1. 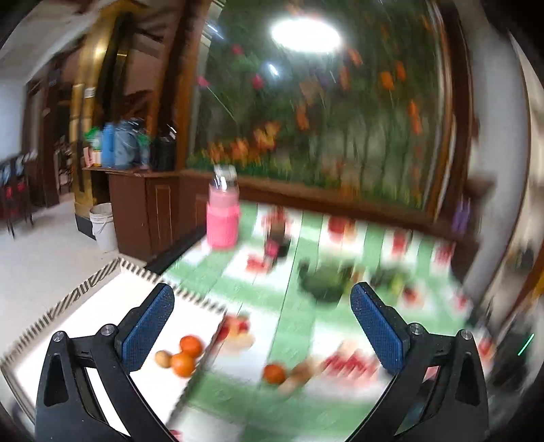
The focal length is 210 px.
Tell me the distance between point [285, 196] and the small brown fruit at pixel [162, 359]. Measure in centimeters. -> 116.1
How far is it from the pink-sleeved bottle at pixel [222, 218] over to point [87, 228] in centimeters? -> 203.4
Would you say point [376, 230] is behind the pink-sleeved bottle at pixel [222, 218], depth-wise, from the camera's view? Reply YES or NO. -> YES
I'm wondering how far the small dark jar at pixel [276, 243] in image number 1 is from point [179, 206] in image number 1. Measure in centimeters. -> 116.8
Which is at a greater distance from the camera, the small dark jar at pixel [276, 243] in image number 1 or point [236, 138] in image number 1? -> point [236, 138] in image number 1
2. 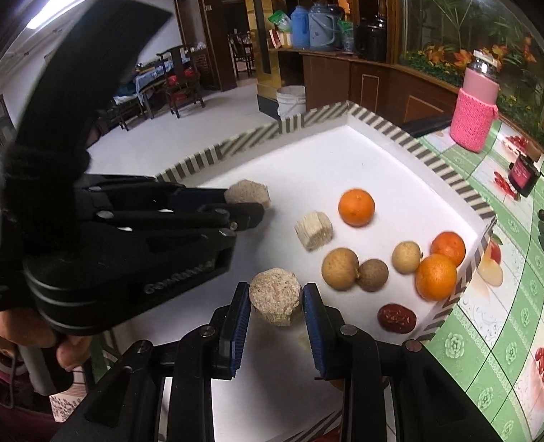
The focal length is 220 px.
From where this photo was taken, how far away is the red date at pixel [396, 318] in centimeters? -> 11.4
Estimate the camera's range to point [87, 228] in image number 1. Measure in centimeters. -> 158.9
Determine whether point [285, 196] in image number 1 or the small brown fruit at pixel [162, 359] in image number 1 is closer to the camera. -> small brown fruit at pixel [162, 359] in image number 1
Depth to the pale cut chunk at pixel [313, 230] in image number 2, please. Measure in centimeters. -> 14.8
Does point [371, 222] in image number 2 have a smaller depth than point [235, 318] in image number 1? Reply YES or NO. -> YES
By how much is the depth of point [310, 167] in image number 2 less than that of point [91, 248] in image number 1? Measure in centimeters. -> 125.5
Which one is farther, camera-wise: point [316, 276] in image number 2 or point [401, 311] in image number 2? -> point [316, 276] in image number 2
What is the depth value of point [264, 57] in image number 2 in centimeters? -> 163.5
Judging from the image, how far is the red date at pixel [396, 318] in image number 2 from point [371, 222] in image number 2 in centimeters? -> 8.5
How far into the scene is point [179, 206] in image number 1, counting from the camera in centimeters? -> 143.5
